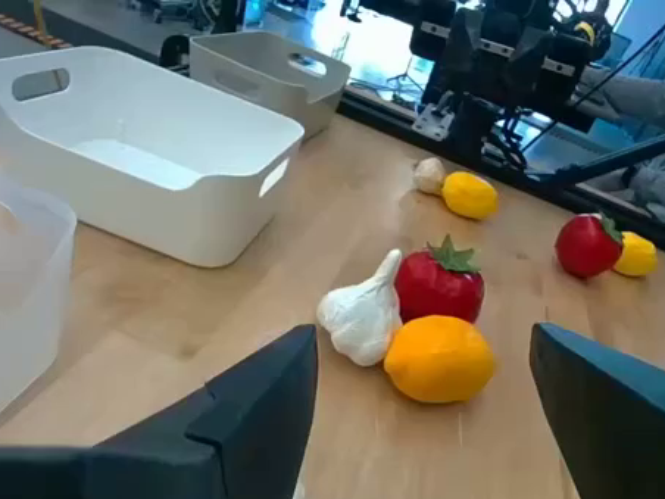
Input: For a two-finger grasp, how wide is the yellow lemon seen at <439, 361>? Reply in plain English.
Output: The yellow lemon seen at <439, 361>: about 69mm.
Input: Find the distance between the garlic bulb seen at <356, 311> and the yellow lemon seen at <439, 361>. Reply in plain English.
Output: Roughly 60mm.
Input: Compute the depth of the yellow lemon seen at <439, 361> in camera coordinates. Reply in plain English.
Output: Close to 284mm.
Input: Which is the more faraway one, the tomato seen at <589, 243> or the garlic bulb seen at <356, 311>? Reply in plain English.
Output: The tomato lies farther out.
